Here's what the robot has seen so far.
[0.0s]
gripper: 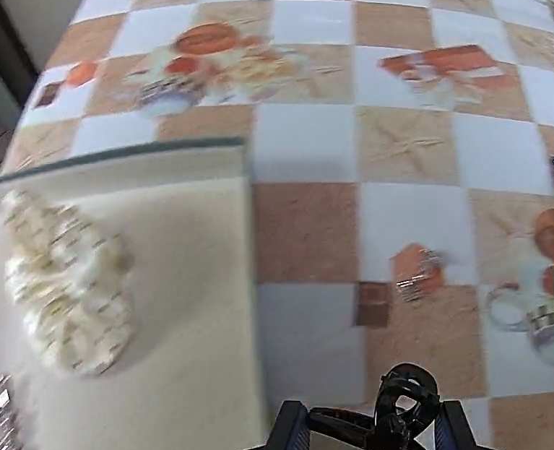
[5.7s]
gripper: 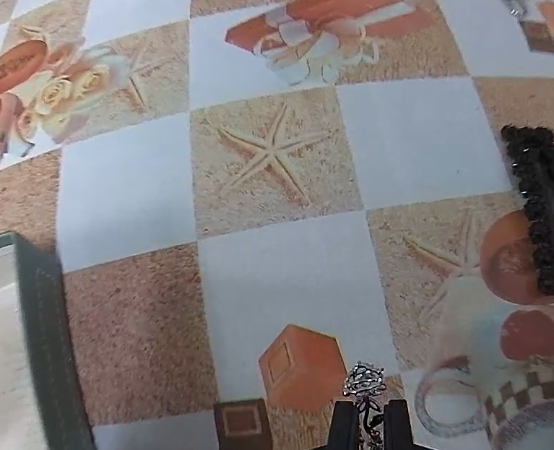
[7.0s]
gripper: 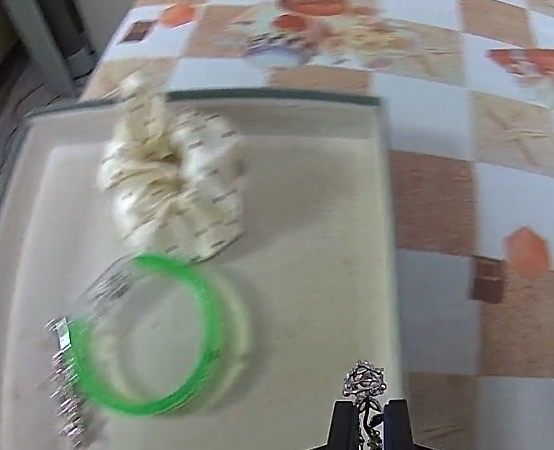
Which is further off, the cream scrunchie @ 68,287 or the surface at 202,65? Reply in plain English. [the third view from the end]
The surface at 202,65 lies farther out.
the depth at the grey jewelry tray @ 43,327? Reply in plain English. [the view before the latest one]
Its depth is about 148 mm.
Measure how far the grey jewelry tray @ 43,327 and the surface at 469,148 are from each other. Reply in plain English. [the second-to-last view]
Roughly 187 mm in a straight line.
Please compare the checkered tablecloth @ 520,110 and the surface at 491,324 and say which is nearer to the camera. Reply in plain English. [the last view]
Going with the surface at 491,324.
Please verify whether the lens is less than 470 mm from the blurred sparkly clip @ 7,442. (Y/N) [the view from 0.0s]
Y
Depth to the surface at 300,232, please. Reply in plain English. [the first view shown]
Maybe 252 mm.
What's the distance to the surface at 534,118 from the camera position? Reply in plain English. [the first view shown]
It's 285 mm away.
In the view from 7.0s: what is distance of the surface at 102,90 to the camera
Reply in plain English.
Close to 289 mm.
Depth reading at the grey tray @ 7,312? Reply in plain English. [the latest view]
Estimated at 218 mm.
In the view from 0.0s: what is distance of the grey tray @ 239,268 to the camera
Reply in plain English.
About 241 mm from the camera.
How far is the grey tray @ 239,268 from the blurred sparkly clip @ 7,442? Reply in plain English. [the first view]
Close to 170 mm.
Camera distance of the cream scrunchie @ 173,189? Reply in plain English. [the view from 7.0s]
Roughly 219 mm from the viewpoint.
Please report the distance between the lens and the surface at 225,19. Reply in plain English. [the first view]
Roughly 346 mm.
